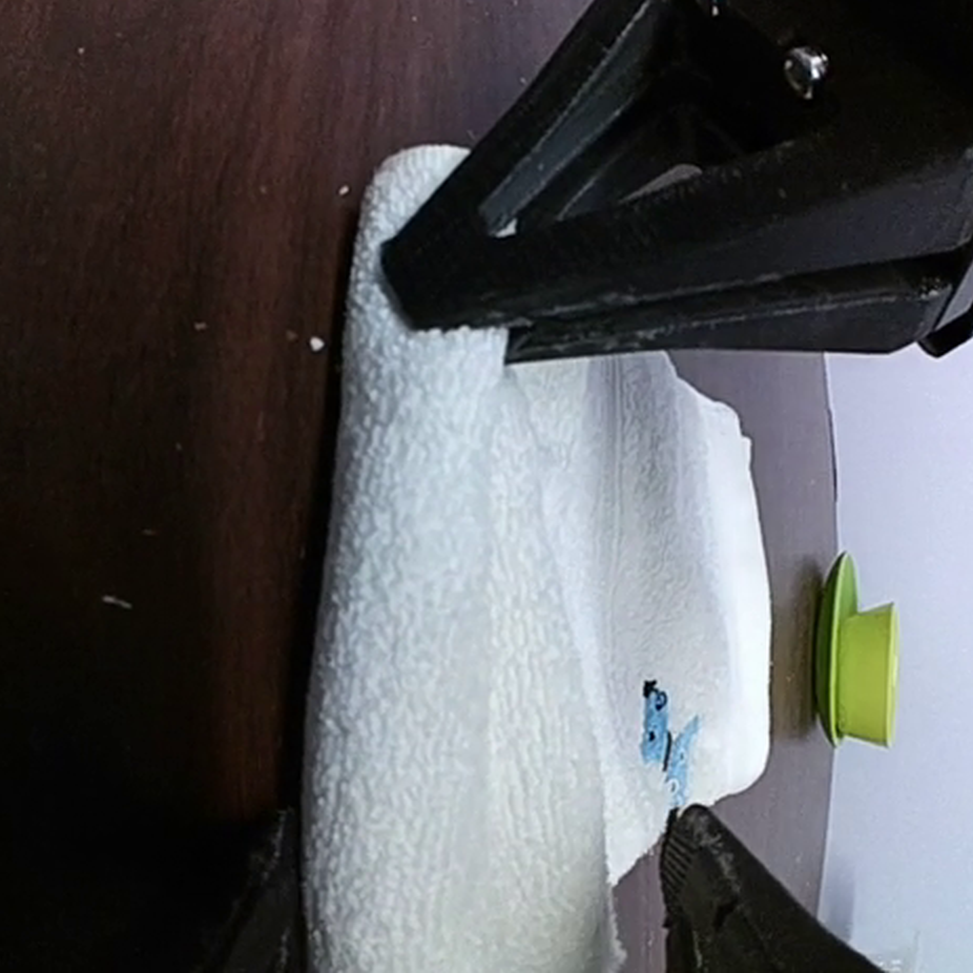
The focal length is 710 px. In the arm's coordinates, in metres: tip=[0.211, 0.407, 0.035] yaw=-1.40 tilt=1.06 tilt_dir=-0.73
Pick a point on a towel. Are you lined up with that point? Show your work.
Towel: pixel (543, 656)
Where the gripper would land if lowered straight down: (488, 845)
Gap right in the image ≈ 0.007 m
Gap up in the image ≈ 0.028 m
Image right, in the arm's axes = (cos(yaw), sin(yaw)) = (cos(-1.40), sin(-1.40)) = (0.170, -0.985)
Image up, in the arm's axes = (-sin(yaw), cos(yaw)) = (0.985, 0.170)
Move = gap right · image right + gap up · image up = 0.007 · (0.170, -0.985) + 0.028 · (0.985, 0.170) = (0.029, -0.002) m
Target = tip + move = (0.211, 0.407) + (0.029, -0.002) = (0.240, 0.405) m
Length of the move = √(0.029² + (-0.002)²) = 0.029 m
Lined up (within 0.02 m)? 0.029 ≥ 0.02, so no
